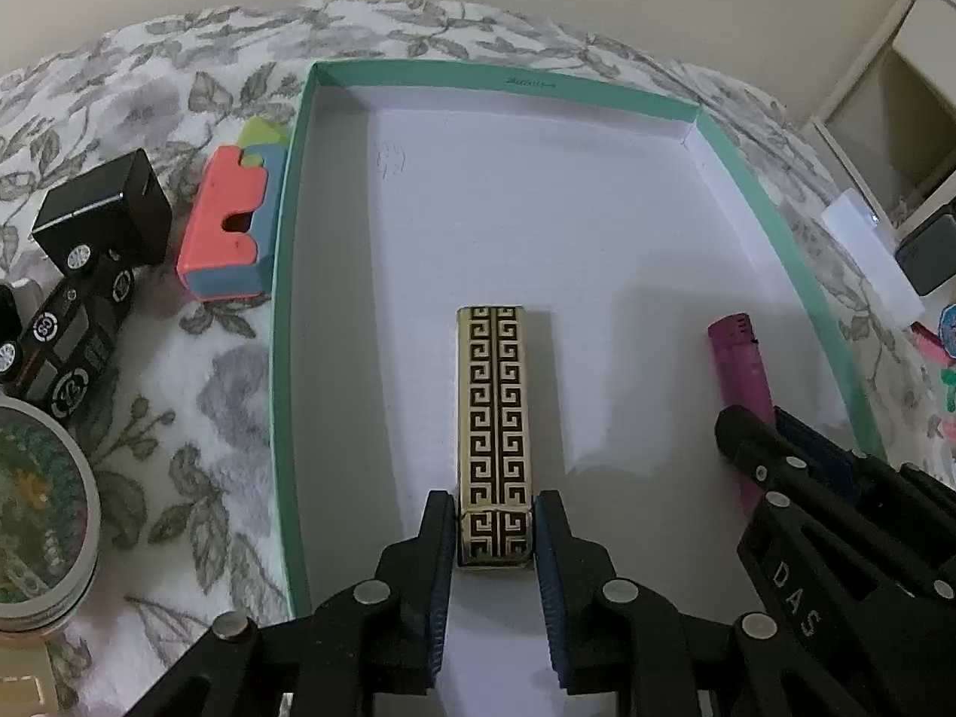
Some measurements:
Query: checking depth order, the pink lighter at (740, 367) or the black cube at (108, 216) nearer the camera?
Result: The black cube
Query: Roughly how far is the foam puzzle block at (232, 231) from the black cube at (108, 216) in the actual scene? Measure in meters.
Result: ~0.052 m
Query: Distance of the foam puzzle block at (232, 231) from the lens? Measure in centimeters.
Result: ~14.3 cm
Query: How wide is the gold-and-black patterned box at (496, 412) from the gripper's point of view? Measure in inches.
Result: ~0.8 in
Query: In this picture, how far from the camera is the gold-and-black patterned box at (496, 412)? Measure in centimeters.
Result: ~13.3 cm
